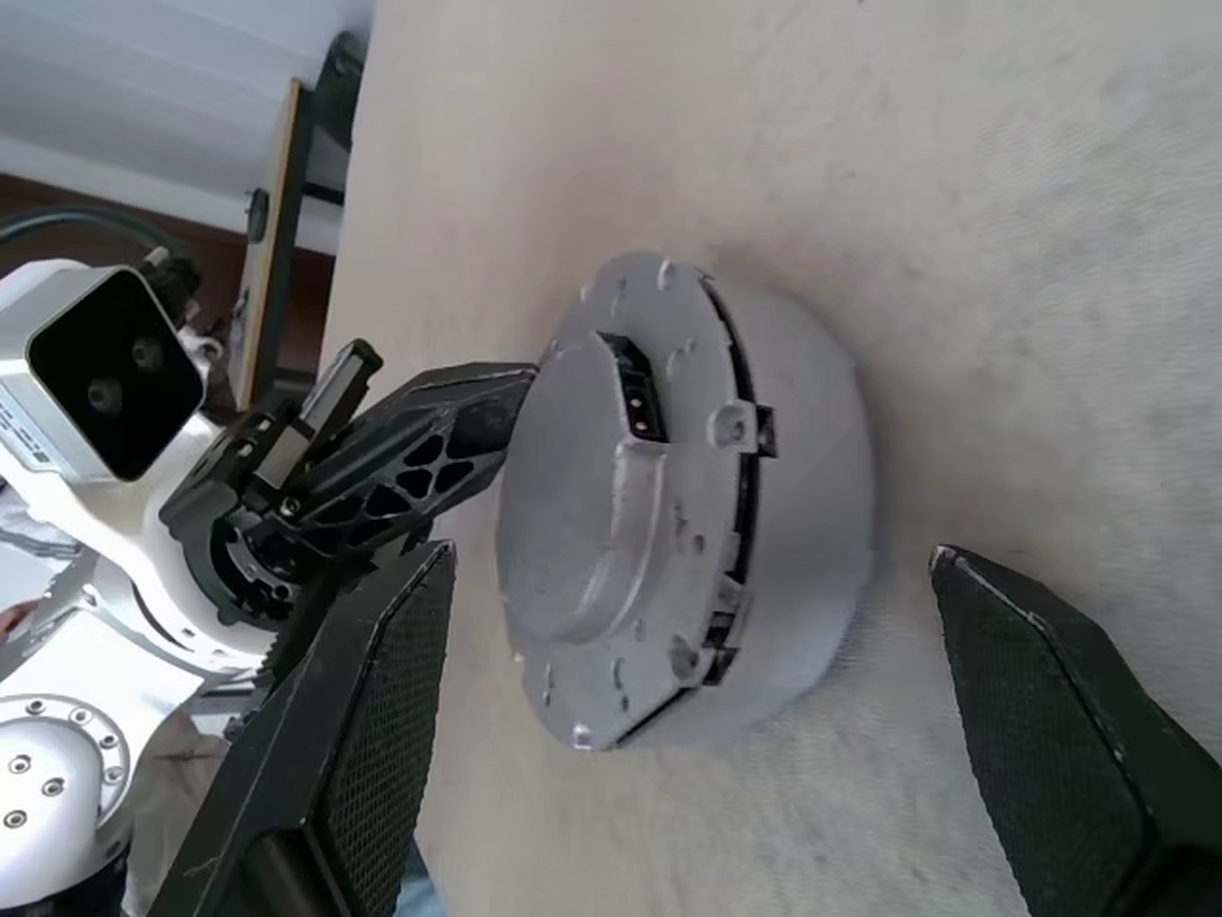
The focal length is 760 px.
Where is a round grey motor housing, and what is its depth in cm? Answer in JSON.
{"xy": [690, 486], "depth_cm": 10.4}
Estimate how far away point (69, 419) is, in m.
0.16
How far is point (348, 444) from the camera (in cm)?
17.8
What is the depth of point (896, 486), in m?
0.11
